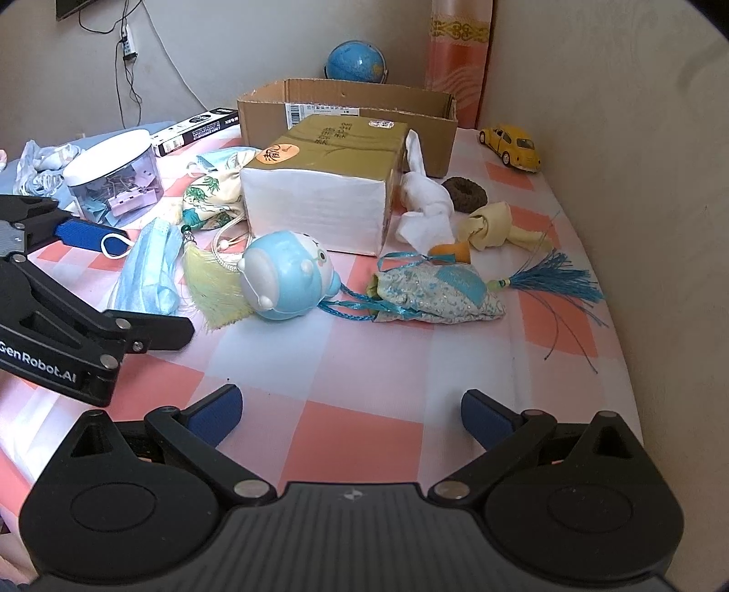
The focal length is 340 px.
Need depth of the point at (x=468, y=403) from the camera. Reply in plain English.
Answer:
The depth of the point at (x=468, y=403) is 12.9 cm.
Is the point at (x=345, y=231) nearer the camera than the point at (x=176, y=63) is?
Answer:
yep
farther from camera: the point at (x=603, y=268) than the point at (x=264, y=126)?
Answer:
nope
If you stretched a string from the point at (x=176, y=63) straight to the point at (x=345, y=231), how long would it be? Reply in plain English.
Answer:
Between the point at (x=176, y=63) and the point at (x=345, y=231), the distance is 151.8 cm.
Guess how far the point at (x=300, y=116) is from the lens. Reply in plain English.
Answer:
The point at (x=300, y=116) lies at roughly 29.3 cm from the camera.
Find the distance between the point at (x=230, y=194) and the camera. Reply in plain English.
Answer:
The point at (x=230, y=194) is at a depth of 24.5 cm.
